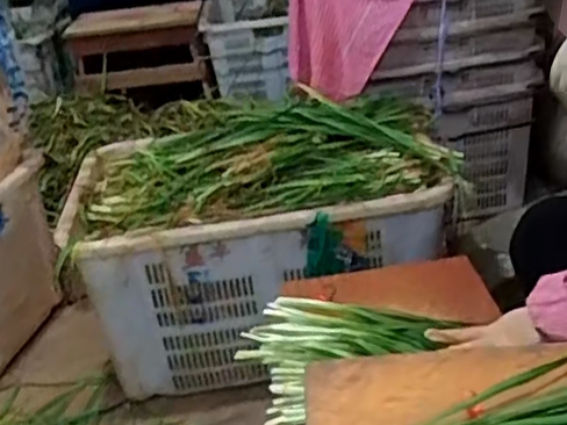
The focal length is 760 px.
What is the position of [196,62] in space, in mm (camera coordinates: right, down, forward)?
(-258, -449, 2289)

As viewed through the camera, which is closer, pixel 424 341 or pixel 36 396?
pixel 424 341

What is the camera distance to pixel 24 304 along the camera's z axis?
1.528 meters

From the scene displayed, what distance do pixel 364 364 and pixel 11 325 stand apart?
0.989 metres

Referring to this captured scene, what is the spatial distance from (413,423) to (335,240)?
54.1 centimetres

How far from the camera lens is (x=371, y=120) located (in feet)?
4.269

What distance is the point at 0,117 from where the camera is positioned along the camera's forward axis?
147.8 cm

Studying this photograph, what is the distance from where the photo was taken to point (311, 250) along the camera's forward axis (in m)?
1.191

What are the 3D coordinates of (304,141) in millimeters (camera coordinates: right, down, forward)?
(35, -116, 1234)

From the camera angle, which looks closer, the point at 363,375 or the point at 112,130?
the point at 363,375

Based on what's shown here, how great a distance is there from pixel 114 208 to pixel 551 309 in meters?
0.775

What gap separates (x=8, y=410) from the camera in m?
1.391

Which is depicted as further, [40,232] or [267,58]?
[267,58]

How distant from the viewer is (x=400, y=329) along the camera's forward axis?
89.4 centimetres

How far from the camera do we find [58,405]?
53.60 inches

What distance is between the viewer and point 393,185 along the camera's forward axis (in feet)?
3.950

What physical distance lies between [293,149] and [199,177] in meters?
0.165

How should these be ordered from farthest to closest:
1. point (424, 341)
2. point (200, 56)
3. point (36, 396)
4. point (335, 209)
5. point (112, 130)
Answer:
point (200, 56) > point (112, 130) > point (36, 396) > point (335, 209) > point (424, 341)

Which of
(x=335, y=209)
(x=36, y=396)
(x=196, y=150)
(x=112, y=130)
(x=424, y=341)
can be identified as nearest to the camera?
(x=424, y=341)

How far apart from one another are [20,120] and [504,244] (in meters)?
0.921

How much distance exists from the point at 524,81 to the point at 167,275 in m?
0.810

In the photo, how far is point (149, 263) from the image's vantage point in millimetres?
1211

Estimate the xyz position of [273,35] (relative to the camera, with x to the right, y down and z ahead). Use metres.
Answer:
(-0.027, -0.491, 2.118)
